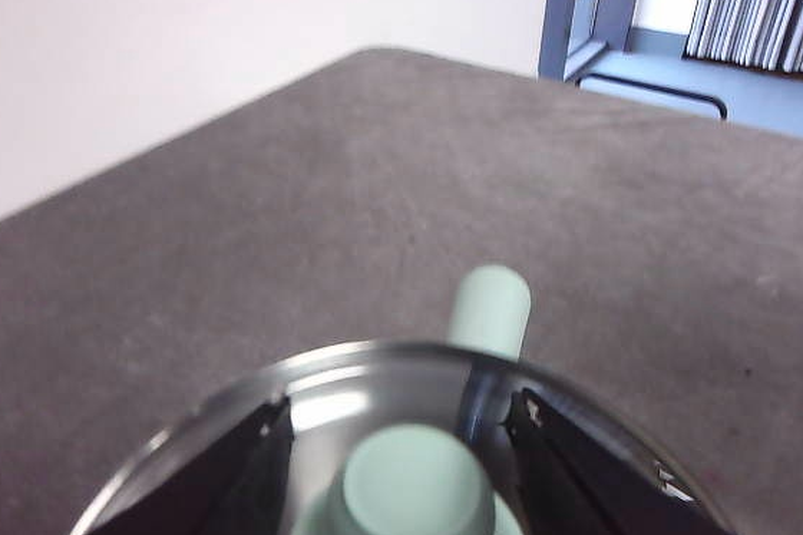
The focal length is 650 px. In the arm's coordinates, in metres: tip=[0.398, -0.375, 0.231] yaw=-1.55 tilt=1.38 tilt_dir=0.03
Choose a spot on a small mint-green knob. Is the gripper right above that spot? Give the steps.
Small mint-green knob: at (412, 494)
Going straight down, the gripper lands at: (409, 443)
Error right in the image ~ 0.000 m
Error up in the image ~ -0.010 m
Image right, in the arm's axes = (cos(yaw), sin(yaw)) = (cos(-1.55), sin(-1.55)) = (0.021, -1.000)
Image up, in the arm's axes = (-sin(yaw), cos(yaw)) = (1.000, 0.021)
Move = error right * image right + error up * image up = 0.000 * (0.021, -1.000) + (-0.010) * (1.000, 0.021) = (-0.010, 0.000) m
Target = tip + move = (0.398, -0.375) + (-0.010, 0.000) = (0.388, -0.375) m
Distance to move = sqrt((-0.010)**2 + 0.000**2) = 0.010 m
Lined up (within 0.02 m)? 0.010 < 0.02, so yes
